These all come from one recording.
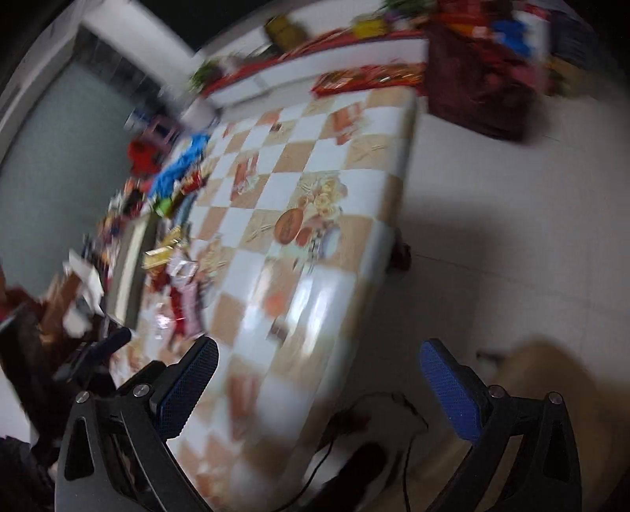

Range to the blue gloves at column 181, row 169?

Roughly 511mm

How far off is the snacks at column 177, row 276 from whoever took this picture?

Roughly 386mm

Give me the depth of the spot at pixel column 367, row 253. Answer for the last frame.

Roughly 247mm

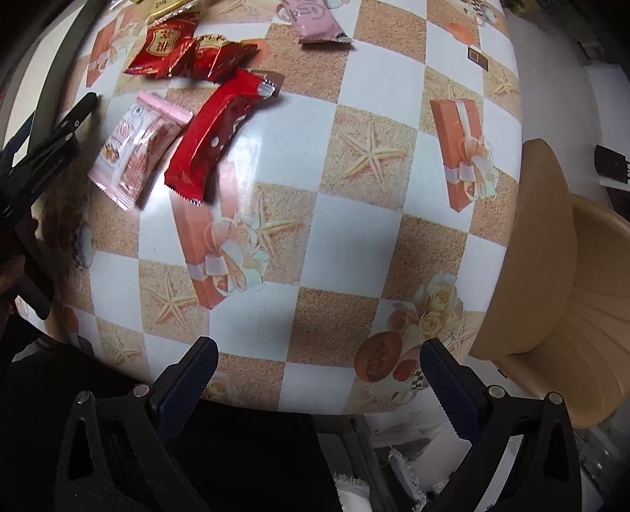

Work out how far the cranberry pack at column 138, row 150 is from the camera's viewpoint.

Roughly 154mm

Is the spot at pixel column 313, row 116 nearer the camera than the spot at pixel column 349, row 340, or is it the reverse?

The spot at pixel column 313, row 116

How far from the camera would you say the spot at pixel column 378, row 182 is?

Roughly 214mm

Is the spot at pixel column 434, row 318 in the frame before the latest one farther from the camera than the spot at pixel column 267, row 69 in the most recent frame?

Yep

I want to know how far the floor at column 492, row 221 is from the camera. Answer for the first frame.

Roughly 636mm

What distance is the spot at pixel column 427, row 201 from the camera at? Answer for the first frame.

Roughly 760mm

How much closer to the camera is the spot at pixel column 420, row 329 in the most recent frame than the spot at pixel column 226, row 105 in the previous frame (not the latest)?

1645mm

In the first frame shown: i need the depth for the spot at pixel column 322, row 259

Roughly 270mm

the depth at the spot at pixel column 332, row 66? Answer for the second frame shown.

Roughly 177mm

